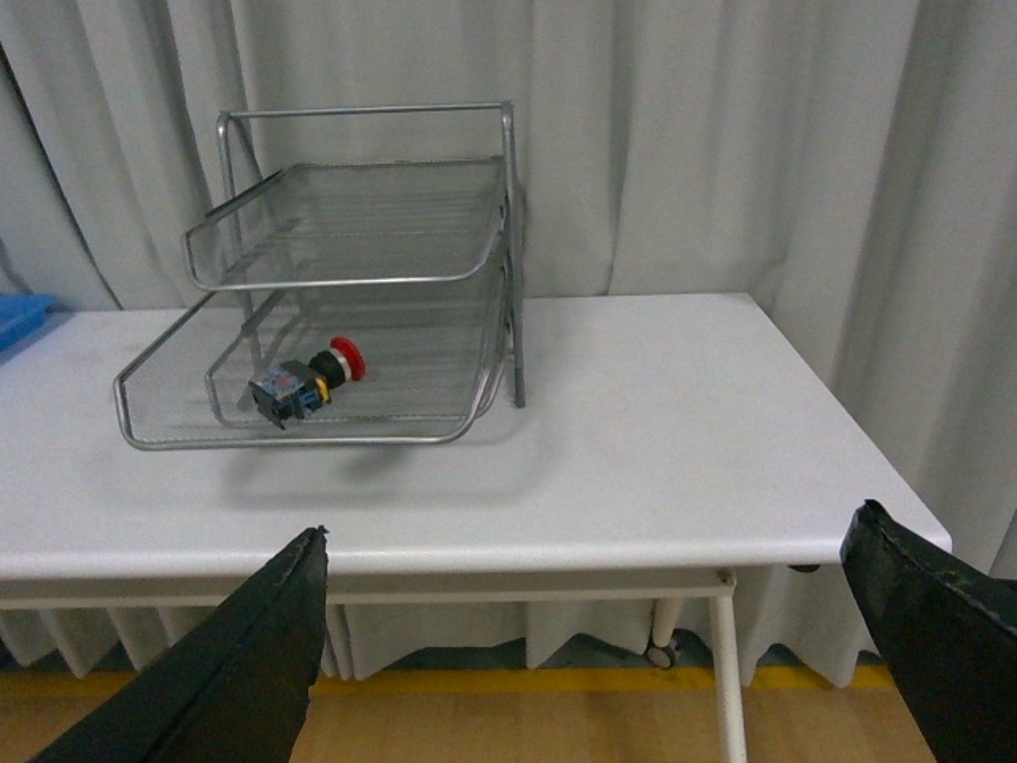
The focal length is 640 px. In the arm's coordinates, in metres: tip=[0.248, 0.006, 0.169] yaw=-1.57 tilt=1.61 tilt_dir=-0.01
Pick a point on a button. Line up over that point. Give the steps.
Button: at (305, 382)
Where the gripper would land: below the image
Error right in the image ≈ -0.155 m
Error up in the image ≈ 0.318 m
Image right, in the arm's axes = (cos(yaw), sin(yaw)) = (cos(-1.57), sin(-1.57)) = (0.001, -1.000)
Image up, in the arm's axes = (-sin(yaw), cos(yaw)) = (1.000, 0.001)
Move = error right × image right + error up × image up = -0.155 × (0.001, -1.000) + 0.318 × (1.000, 0.001) = (0.318, 0.155) m
Goal = tip + move = (0.248, 0.006) + (0.318, 0.155) = (0.566, 0.161) m
Distance to move = √(0.318² + 0.155²) = 0.354 m
Already lined up (within 0.02 m)? 0.354 ≥ 0.02, so no
